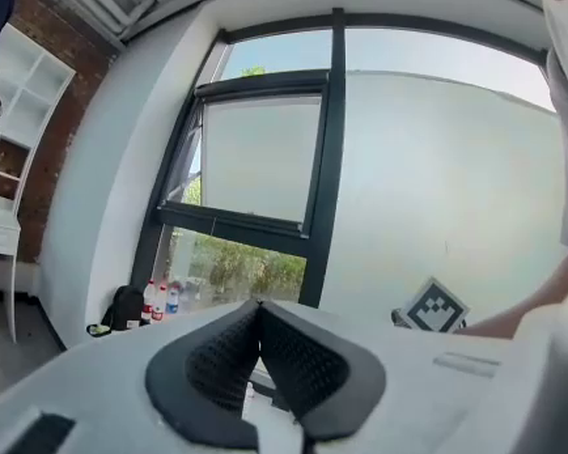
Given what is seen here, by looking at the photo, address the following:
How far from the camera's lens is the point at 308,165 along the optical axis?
95.8cm

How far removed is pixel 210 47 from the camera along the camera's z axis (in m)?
1.070

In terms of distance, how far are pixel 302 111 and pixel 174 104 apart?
780 millimetres

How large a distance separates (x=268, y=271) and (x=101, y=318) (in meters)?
0.918

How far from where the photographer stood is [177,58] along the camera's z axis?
33.32 inches

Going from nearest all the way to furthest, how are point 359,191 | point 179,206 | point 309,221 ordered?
point 309,221, point 359,191, point 179,206

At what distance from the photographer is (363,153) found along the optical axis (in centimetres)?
86.7

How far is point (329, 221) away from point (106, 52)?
247.9cm

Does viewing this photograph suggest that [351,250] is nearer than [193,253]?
Yes

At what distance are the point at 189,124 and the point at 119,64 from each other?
3.851 feet

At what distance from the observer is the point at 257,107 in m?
1.071

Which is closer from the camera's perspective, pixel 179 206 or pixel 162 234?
pixel 179 206

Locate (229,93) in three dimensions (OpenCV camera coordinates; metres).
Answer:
(-0.318, -0.819, 1.019)

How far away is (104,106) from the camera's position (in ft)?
3.071

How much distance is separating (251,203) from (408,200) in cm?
75.3

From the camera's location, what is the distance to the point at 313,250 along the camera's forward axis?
0.754m

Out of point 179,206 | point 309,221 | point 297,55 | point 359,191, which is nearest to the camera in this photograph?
point 309,221

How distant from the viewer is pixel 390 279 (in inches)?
30.66

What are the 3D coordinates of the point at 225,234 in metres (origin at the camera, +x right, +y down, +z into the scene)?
(-0.260, 0.038, 0.861)

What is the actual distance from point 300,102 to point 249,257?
88.7 centimetres

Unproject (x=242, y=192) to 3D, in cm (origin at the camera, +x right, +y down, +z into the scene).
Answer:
(-22.4, -18.5, 104.7)

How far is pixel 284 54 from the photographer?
108.0 centimetres
